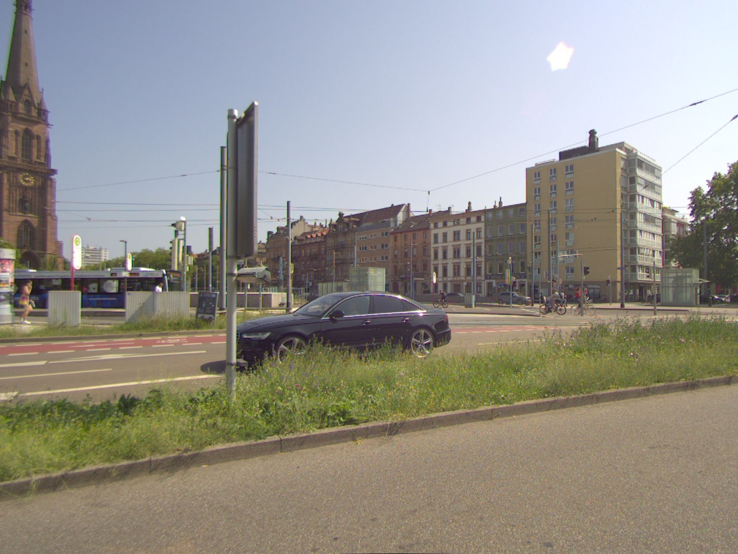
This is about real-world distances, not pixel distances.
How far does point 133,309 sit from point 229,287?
40.5 feet

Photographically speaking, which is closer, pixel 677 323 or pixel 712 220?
pixel 677 323

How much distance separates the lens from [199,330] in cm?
1471

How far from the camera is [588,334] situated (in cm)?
900

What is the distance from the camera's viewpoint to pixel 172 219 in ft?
69.9

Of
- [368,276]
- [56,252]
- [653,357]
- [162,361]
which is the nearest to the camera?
[653,357]

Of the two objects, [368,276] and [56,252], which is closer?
[368,276]

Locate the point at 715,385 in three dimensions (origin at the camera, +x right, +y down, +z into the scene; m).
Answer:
(5.14, 1.54, 6.41)

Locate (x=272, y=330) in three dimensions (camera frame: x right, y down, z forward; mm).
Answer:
(-1806, 977, 8696)

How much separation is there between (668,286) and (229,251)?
59.2 metres

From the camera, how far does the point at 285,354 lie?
6.90 meters

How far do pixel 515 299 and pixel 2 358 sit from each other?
5116cm

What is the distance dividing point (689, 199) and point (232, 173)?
82.6 meters

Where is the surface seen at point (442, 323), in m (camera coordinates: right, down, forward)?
(1.69, 1.02, 10.30)

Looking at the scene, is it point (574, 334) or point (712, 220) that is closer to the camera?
point (574, 334)

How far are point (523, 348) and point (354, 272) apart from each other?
155ft

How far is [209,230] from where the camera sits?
1581cm

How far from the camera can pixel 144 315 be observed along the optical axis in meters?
15.0

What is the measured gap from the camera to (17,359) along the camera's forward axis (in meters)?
9.49

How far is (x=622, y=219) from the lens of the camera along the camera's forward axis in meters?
70.2

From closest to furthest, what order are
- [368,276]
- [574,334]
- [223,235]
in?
[223,235] → [574,334] → [368,276]

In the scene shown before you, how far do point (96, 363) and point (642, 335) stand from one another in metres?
11.2

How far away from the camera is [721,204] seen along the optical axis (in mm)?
62706
